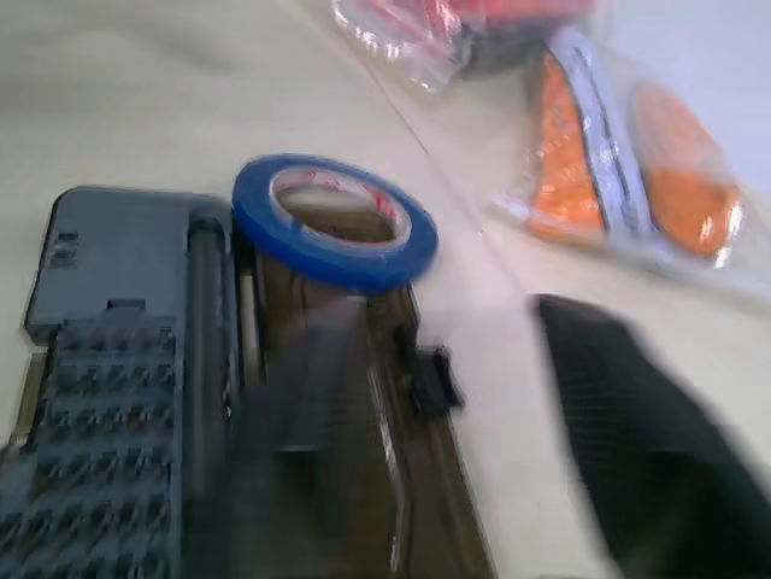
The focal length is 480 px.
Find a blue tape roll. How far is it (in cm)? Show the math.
Location: (374, 268)
Edges: (234, 189), (433, 256)
Apparent size = √((433 - 234)² + (256 - 189)²) = 210 px
True size ≈ 10.7 cm
Depth = focal length × true size / apparent size = 480 × 10.7 / 210 = 24.5 cm
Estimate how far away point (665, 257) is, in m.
0.341
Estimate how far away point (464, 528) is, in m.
0.198
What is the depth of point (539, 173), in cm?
34.8
